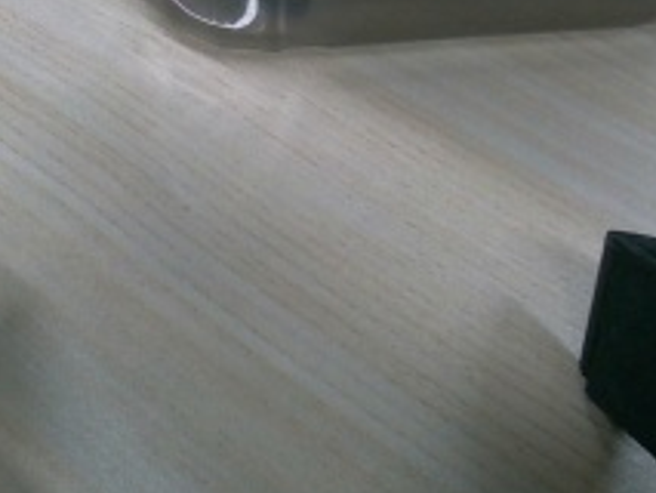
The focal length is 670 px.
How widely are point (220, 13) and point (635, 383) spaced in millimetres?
88

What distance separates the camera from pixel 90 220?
102mm

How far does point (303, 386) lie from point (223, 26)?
0.217ft

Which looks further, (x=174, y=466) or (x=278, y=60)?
(x=278, y=60)

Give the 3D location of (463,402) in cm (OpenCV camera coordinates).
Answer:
(1.8, 2.2, 10.1)

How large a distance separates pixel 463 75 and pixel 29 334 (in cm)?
8.7

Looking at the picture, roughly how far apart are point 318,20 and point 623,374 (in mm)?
77

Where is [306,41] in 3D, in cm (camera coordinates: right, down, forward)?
(-0.4, -3.8, 12.3)

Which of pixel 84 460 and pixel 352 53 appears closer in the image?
pixel 84 460

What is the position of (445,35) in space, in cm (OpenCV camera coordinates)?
(2.1, -3.9, 12.8)

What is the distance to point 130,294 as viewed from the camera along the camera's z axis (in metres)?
0.099

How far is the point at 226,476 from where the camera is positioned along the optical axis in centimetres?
9.1

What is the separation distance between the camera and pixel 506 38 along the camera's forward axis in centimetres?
13.1

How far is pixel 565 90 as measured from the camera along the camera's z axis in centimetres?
12.8

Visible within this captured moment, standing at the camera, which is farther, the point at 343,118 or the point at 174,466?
the point at 343,118

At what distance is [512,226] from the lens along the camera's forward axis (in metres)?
0.114

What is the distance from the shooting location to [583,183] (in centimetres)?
12.0

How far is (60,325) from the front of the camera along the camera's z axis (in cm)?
9.5

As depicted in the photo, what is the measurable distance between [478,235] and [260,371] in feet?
0.137

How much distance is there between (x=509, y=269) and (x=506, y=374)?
0.017 meters

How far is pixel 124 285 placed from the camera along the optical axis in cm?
9.9
